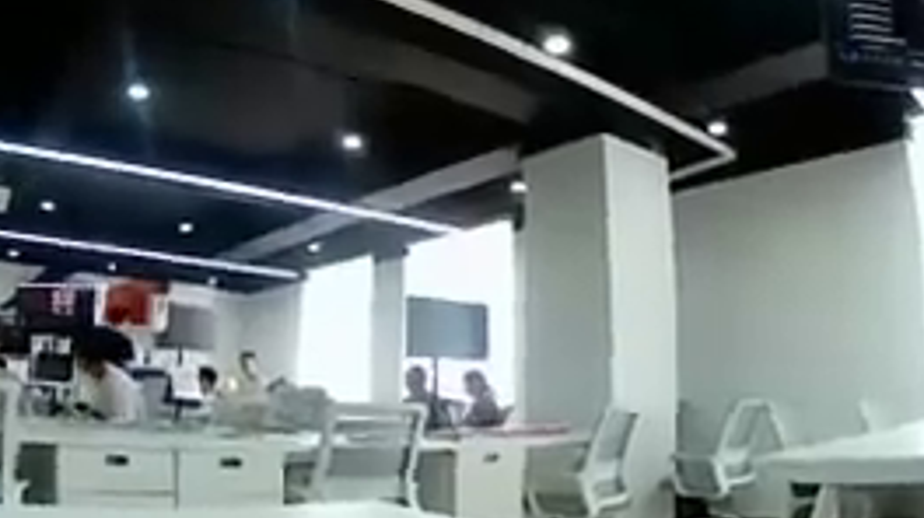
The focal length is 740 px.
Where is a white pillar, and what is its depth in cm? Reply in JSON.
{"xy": [600, 334], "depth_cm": 441.7}
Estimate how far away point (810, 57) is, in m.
3.899
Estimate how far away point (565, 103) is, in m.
4.742
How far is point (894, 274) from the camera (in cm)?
428.3
